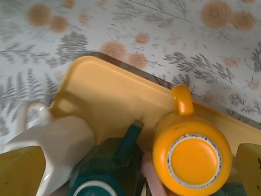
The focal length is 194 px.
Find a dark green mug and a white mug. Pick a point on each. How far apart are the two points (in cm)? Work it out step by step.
Dark green mug: at (109, 171), depth ≈ 18.7 cm
White mug: at (52, 147), depth ≈ 19.8 cm
Offset across the image ≈ 6.4 cm
Depth offset = 19.8 - 18.7 = 1.1 cm
Total distance = √(offset across the image² + depth offset²) = √(6.4² + 1.1²) = 6.5 cm
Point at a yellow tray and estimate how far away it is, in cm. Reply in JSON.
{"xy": [107, 94], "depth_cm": 29.7}
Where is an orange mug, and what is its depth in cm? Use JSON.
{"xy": [193, 159], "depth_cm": 18.3}
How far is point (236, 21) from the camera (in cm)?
29.1
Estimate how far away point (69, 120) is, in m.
0.268
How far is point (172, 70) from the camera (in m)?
0.294
